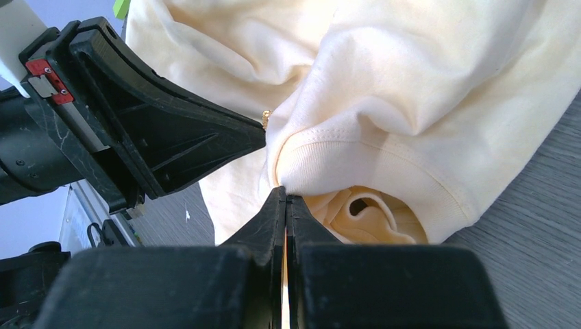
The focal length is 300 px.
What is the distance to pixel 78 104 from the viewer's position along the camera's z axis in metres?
0.138

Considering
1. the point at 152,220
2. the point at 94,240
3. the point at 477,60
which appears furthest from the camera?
the point at 94,240

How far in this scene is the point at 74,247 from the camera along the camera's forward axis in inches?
23.42

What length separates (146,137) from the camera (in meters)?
0.178

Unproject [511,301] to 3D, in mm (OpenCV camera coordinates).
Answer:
(120, 75, 161)

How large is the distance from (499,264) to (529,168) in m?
0.055

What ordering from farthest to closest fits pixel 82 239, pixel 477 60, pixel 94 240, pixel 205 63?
pixel 82 239, pixel 94 240, pixel 205 63, pixel 477 60

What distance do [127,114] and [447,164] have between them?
0.570ft

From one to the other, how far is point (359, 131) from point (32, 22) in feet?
0.544

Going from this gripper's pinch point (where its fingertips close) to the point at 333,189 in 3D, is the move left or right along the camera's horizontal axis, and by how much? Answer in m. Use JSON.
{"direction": "right", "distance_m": 0.023}

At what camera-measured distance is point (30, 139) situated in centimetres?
14.9

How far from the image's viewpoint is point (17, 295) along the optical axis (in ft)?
1.065

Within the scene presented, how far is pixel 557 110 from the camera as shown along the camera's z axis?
0.142 m

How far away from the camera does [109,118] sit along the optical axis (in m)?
0.154

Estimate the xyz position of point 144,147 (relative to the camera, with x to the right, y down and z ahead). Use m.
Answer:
(-0.088, -0.011, 0.176)

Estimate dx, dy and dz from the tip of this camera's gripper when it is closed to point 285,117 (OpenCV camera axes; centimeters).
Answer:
(-0.1, -4.4, 1.9)

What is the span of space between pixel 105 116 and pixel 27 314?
320 mm

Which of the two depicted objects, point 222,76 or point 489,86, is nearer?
point 489,86

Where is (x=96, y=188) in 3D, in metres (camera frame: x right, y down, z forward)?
(-0.108, 0.013, 0.163)

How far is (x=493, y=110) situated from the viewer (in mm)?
151

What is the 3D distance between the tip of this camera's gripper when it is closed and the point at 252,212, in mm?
119

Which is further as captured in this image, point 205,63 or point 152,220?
point 152,220

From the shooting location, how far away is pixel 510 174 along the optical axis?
152 millimetres

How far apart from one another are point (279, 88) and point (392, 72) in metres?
0.106

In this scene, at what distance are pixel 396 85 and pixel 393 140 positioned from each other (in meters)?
0.027

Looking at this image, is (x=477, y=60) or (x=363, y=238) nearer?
(x=477, y=60)

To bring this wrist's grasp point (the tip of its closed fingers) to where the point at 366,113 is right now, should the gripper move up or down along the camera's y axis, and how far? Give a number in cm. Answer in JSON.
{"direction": "up", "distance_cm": 4.2}
